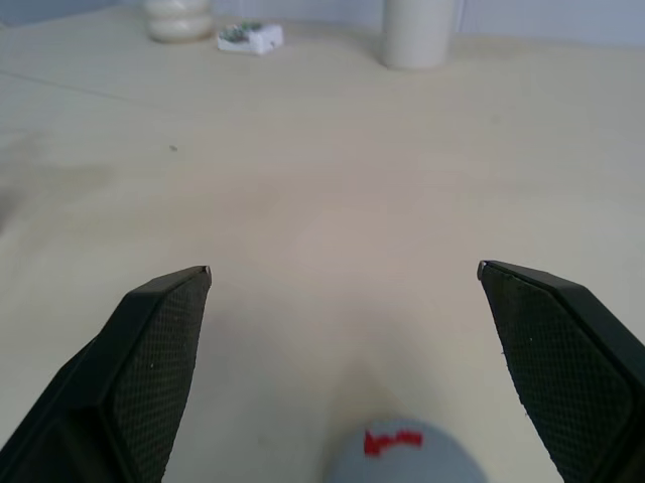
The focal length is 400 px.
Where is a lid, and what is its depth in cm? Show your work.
Position in the image: (408, 455)
Edges: (335, 450), (466, 450)
Size in the image = 466 - 335 = 131 px
True size ≈ 4.3 cm
Distance from the camera = focal length · true size / size in the image = 400 · 4.3 / 131 = 13.1 cm
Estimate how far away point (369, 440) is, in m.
0.133
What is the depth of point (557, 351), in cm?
7.1
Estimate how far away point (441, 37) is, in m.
0.452
